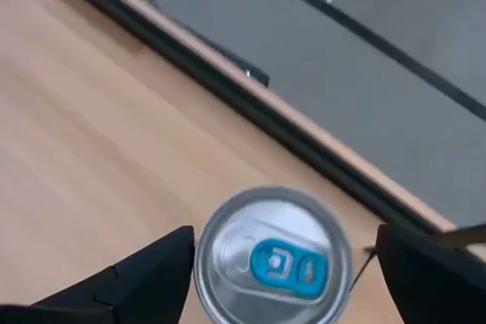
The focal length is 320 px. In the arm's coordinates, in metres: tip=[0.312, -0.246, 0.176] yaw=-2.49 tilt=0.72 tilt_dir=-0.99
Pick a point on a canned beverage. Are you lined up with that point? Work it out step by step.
Canned beverage: pixel (273, 268)
Where the gripper would land if lowered vertically: (291, 236)
Gap right in the image ~ -0.007 m
Gap up in the image ~ -0.011 m
Image right, in the arm's axes = (cos(yaw), sin(yaw)) = (cos(-2.49), sin(-2.49)) = (-0.795, -0.606)
Image up, in the arm's axes = (-sin(yaw), cos(yaw)) = (0.606, -0.795)
Move = gap right * image right + gap up * image up = -0.007 * (-0.795, -0.606) + (-0.011) * (0.606, -0.795) = (-0.001, 0.013) m
Goal = tip + move = (0.312, -0.246) + (-0.001, 0.013) = (0.311, -0.233) m
Distance to move = sqrt((-0.001)**2 + 0.013**2) = 0.013 m
Lined up (within 0.02 m)? 0.013 < 0.02, so yes
